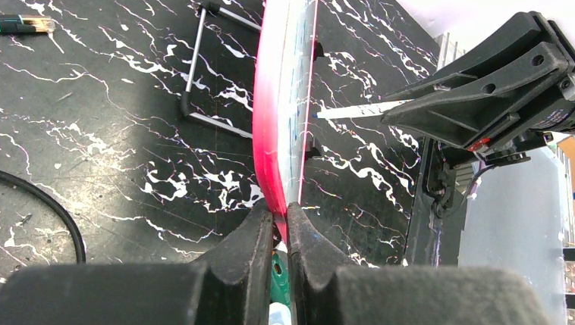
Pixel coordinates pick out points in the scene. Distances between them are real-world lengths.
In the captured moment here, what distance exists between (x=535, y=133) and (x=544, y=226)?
0.428 m

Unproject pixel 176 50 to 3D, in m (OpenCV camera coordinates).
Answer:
(-0.120, -0.121, 0.353)

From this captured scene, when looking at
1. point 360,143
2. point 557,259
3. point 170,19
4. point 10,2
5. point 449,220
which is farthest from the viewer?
point 557,259

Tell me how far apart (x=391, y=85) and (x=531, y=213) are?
18.30 inches

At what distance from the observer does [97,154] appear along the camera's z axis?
0.286 meters

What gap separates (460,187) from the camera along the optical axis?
1.906 feet

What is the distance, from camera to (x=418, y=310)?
3.0 cm

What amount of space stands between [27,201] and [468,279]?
31.1cm

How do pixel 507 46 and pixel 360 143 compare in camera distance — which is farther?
pixel 360 143

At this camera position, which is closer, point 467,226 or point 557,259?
point 467,226

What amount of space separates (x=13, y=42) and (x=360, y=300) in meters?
0.358

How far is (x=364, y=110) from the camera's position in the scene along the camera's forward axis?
280 millimetres

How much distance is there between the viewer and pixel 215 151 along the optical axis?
34.9 cm

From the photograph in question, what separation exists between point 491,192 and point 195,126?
1.942ft

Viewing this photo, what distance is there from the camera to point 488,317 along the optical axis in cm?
3.0

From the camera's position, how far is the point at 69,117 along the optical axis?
28.1 centimetres

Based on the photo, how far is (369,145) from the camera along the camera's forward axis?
484 mm

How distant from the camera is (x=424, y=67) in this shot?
624 millimetres

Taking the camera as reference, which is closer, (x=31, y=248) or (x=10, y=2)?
(x=31, y=248)

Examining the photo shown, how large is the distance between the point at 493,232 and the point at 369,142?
33.6cm

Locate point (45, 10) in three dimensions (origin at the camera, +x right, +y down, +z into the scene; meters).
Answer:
(-0.218, -0.137, 0.291)

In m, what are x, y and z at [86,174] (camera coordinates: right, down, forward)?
(-0.173, 0.010, 0.277)

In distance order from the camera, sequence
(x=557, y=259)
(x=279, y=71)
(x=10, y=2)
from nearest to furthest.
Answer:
(x=279, y=71), (x=10, y=2), (x=557, y=259)
